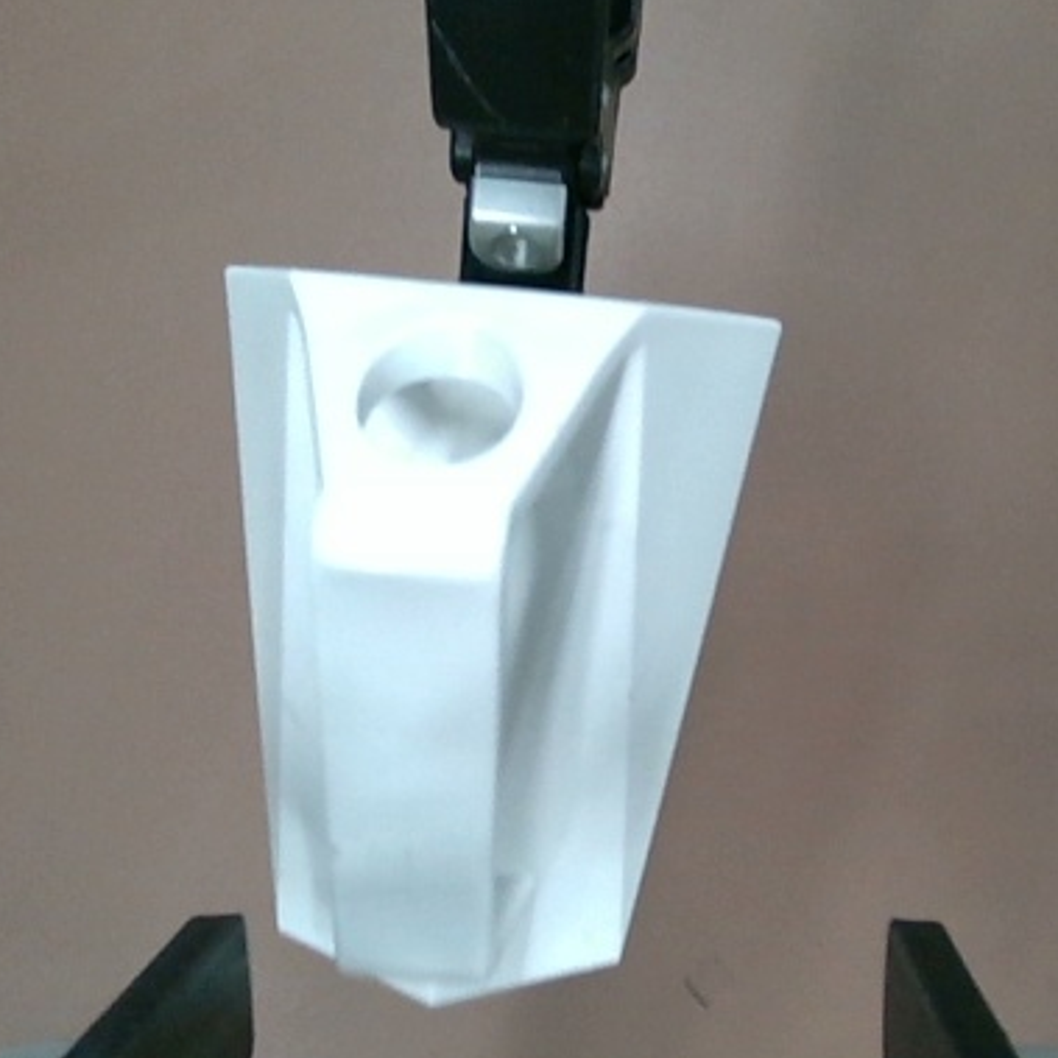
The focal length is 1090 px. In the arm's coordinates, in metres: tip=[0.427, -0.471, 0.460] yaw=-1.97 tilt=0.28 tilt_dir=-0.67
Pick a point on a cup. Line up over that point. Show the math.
Cup: at (492, 626)
Going straight down, the gripper lands at: (564, 933)
Gap right in the image ≈ -0.010 m
Gap up in the image ≈ 0.053 m
Image right, in the arm's axes = (cos(yaw), sin(yaw)) = (cos(-1.97), sin(-1.97)) = (-0.389, -0.921)
Image up, in the arm's axes = (-sin(yaw), cos(yaw)) = (0.921, -0.389)
Move = gap right * image right + gap up * image up = -0.010 * (-0.389, -0.921) + 0.053 * (0.921, -0.389) = (0.053, -0.011) m
Goal = tip + move = (0.427, -0.471) + (0.053, -0.011) = (0.480, -0.482) m
Length of the move = sqrt(0.053^2 + (-0.011)^2) = 0.054 m
Already lined up (within 0.02 m)? 0.054 >= 0.02, so no
